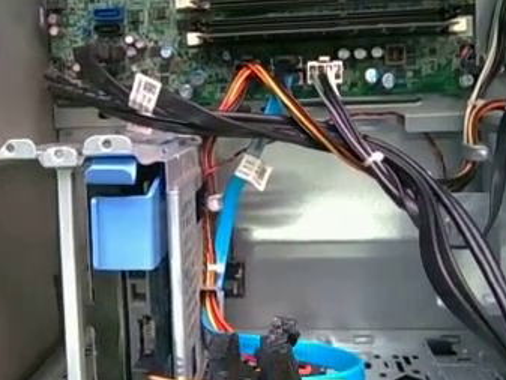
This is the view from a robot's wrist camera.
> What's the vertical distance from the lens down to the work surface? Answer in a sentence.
It's 36 cm up.
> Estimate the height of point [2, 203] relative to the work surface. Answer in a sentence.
Its height is 8 cm.
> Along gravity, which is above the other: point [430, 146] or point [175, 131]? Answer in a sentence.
It's point [175, 131].
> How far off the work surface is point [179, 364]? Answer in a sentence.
It's 15 cm up.
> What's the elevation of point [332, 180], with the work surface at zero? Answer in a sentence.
Its height is 0 cm.
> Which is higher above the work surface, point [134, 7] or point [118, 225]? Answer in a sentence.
Point [118, 225] is higher.
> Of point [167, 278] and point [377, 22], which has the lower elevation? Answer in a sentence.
It's point [377, 22].
